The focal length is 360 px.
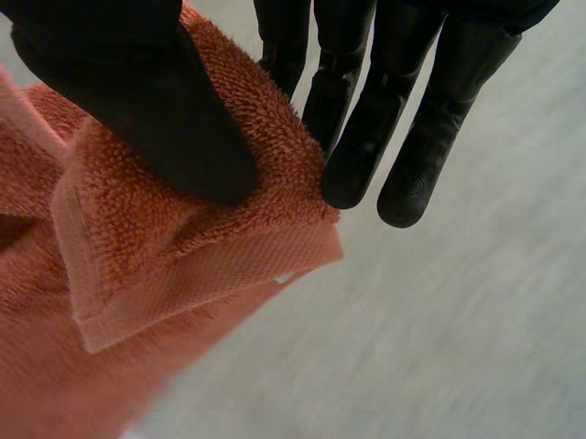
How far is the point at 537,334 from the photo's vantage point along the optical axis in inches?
20.17

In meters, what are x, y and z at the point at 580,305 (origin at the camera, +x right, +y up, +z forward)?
(0.417, -0.127, 0.513)

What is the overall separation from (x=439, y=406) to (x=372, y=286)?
192mm

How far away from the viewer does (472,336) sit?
20.43 inches

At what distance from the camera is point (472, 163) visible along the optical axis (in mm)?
549

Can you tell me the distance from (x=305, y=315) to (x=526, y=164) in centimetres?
40.6

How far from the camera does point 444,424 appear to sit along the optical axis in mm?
507

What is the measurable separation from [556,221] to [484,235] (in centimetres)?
10.6

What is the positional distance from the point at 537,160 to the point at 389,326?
0.336 meters

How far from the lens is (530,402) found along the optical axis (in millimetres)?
502

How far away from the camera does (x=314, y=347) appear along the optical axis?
0.534 meters

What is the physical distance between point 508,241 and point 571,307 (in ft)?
0.410

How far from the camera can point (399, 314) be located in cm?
53.0

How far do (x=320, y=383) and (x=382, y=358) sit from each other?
0.097 meters

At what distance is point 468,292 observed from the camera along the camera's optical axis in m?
0.527

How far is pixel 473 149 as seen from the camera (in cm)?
55.2

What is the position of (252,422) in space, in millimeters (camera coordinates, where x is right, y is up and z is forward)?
(-55, -303, 527)

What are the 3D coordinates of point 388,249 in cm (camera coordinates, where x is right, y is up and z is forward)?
(14.9, -4.9, 54.3)
